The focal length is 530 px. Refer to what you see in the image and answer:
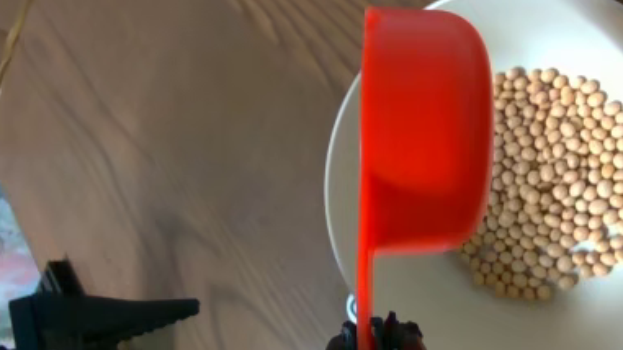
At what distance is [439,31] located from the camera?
0.10 m

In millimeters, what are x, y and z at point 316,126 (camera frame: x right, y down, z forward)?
(5, -37, 416)

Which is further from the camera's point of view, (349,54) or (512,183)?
(349,54)

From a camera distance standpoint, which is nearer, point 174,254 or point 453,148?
point 453,148

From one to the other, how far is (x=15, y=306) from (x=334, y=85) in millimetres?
252

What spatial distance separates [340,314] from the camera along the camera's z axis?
0.39 m

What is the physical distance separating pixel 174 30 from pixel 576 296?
464mm

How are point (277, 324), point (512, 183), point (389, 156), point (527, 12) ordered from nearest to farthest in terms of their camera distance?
1. point (389, 156)
2. point (527, 12)
3. point (512, 183)
4. point (277, 324)

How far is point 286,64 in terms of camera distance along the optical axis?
44.4cm

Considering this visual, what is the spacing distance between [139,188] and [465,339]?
1.410 ft

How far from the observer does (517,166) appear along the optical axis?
26.3 centimetres

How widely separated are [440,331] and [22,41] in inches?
31.78

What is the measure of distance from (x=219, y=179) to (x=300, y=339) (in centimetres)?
16.4

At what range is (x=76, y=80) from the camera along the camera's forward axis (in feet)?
2.29

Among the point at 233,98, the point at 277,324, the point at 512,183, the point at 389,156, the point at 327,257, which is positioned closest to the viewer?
the point at 389,156

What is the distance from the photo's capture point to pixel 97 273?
0.63 meters

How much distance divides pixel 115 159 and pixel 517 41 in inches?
19.49

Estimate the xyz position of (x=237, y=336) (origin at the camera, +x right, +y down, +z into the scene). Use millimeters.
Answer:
(-62, 138, 460)

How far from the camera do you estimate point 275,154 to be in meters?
0.45

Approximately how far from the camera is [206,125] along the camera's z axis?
51.0 cm

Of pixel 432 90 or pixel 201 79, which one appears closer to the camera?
pixel 432 90

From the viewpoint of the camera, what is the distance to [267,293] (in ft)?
1.44

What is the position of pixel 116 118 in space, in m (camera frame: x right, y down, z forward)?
(-0.218, -0.063, 0.623)
